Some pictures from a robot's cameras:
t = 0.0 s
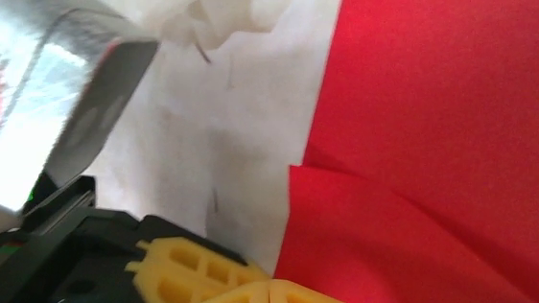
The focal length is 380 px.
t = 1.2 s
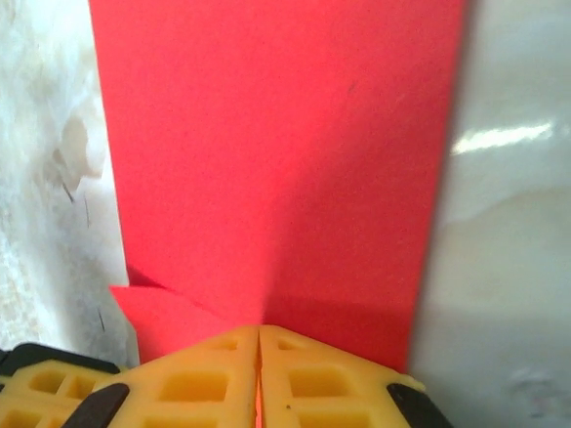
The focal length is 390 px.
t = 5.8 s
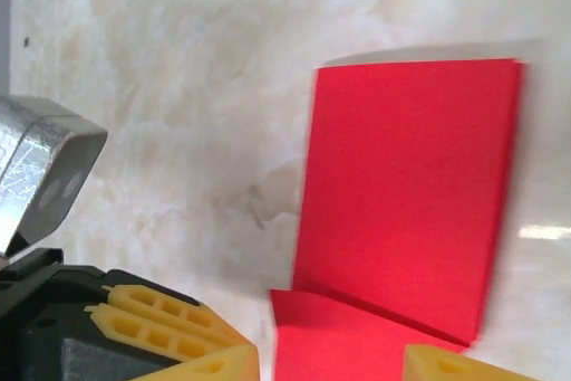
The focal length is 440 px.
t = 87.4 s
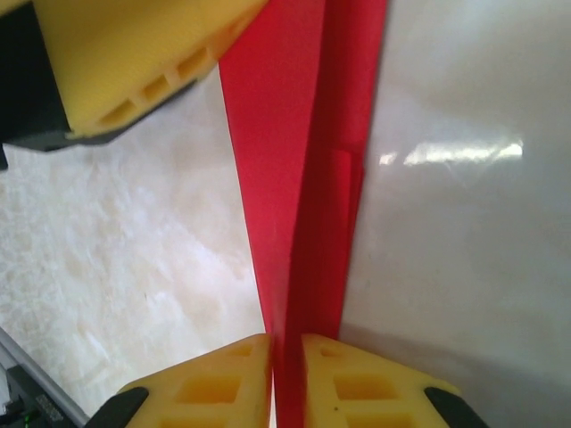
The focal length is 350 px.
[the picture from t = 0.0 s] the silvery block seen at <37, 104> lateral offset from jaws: Left by 1.5 inches.
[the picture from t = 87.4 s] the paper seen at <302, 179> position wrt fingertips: Right by 0.1 inches, up by 1.7 inches, forward by 0.5 inches.
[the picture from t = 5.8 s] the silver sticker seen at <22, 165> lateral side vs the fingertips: Left.
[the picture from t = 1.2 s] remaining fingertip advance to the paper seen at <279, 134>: 0.3 inches.
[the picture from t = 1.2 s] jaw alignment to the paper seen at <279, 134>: Right by 0.1 inches, up by 2.0 inches.
